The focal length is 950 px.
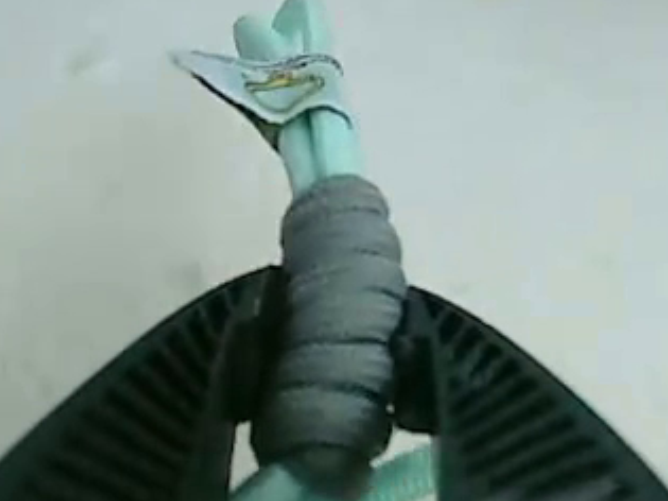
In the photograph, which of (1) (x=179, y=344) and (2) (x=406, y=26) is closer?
(1) (x=179, y=344)

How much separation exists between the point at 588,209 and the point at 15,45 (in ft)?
0.903

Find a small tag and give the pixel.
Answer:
(268, 81)

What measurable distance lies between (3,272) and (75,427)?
1.015 ft

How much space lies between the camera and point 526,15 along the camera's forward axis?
1.484 ft

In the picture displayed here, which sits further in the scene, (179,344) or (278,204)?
(278,204)

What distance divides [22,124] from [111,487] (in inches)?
14.35

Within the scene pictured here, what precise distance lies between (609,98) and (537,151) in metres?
0.046

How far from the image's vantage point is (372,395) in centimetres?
12.9

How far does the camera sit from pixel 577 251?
0.389 meters

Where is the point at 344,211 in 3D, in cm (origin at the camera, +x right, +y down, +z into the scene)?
(0.2, -0.6, 14.4)

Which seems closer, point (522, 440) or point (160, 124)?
point (522, 440)

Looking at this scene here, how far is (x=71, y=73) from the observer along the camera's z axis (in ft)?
1.457

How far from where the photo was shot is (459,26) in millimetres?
451

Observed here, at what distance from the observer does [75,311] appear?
384 millimetres

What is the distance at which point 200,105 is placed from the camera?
1.417 ft

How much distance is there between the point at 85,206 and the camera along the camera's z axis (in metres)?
0.408

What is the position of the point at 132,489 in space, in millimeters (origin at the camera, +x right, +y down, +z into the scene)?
(-19, 22, 95)
